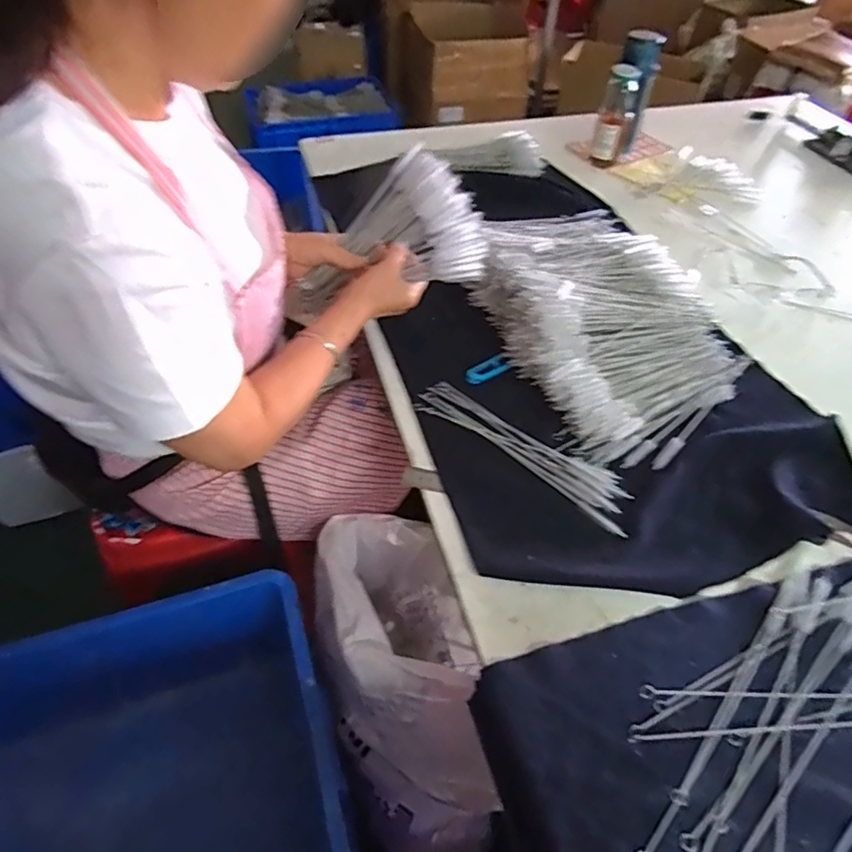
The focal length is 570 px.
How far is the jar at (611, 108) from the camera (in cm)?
107.3
